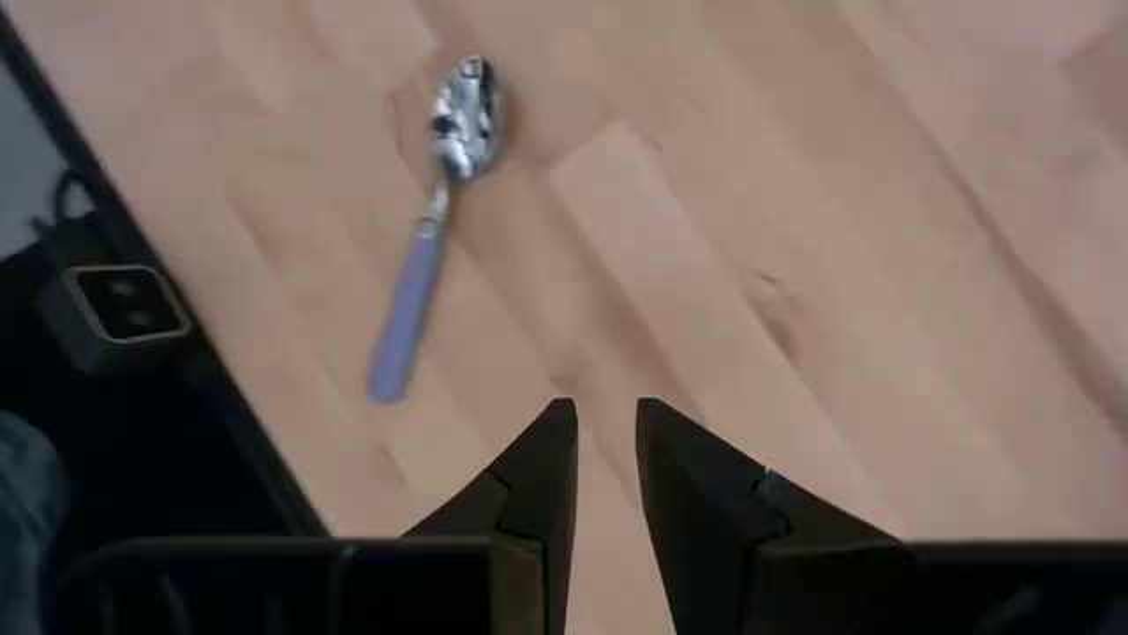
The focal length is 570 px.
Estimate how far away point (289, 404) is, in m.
0.296
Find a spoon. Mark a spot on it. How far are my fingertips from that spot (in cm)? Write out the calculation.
Where the fingertips would meet: pixel (615, 419), depth: about 10.9 cm
Spoon: pixel (432, 223), depth: about 26.9 cm
Forward = object depth - fingertip depth = 26.9 - 10.9 = 16.0 cm
Right of the fingertips: about -7.0 cm
Down from the fingertips: about -6.5 cm
Distance = sqrt(forward^2 + right^2 + down^2) = sqrt(16.0^2 + (-7.0)^2 + (-6.5)^2) = 18.6 cm
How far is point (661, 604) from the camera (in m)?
0.257
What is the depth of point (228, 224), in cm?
29.7
